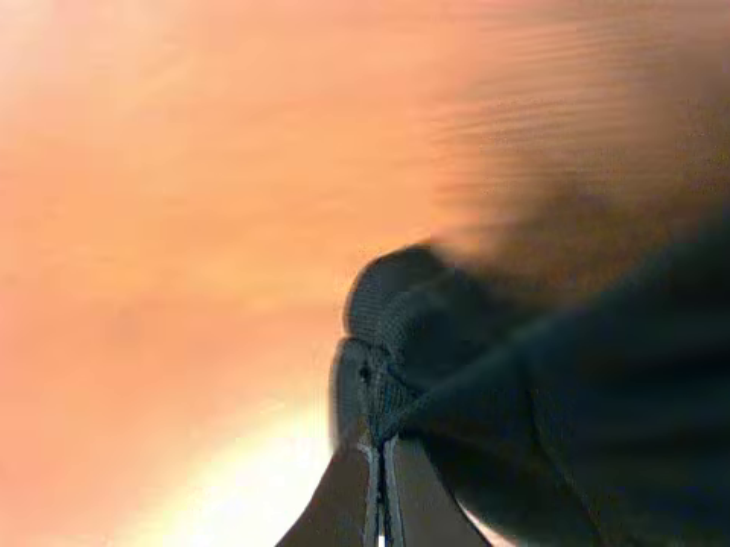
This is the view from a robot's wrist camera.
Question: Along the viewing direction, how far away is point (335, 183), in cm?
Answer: 31.9 centimeters

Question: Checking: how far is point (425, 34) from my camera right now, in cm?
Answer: 32.8 centimeters

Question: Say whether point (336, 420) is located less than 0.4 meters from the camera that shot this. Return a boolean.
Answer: true

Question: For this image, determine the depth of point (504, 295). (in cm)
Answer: 27.8 centimeters

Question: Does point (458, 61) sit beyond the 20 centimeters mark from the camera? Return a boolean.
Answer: true

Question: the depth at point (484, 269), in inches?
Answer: 11.2 inches

